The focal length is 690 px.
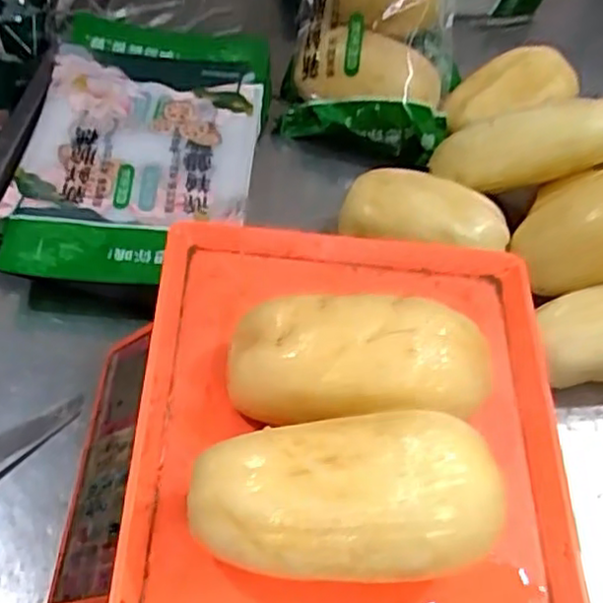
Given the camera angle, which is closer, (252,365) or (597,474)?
(252,365)

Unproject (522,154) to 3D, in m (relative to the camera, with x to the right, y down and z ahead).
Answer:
(0.184, -0.122, 0.667)

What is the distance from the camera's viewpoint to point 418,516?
300 mm

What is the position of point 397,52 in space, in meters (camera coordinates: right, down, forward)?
(0.083, -0.230, 0.724)

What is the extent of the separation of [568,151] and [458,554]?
17.87 inches

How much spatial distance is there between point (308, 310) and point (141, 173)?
32.1 cm

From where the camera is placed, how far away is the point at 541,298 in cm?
62.3

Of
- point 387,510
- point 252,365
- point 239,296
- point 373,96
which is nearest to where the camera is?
point 387,510

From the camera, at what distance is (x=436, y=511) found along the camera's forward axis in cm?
30.6

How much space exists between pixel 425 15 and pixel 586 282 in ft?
0.996

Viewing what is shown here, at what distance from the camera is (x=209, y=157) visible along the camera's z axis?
25.91 inches

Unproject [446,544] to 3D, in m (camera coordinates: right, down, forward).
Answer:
(0.062, 0.107, 0.306)

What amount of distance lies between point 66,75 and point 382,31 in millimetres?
310

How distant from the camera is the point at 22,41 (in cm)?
80.5

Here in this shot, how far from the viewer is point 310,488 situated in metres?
0.299

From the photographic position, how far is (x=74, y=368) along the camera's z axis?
1.744ft

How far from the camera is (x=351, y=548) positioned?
29.6 cm

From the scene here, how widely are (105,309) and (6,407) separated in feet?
0.411

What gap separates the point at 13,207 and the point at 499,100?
1.579 feet

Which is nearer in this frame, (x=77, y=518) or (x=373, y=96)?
(x=77, y=518)

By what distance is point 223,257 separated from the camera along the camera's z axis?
1.562 feet

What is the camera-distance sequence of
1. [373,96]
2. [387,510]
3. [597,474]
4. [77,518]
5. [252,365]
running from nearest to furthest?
[387,510]
[252,365]
[77,518]
[597,474]
[373,96]
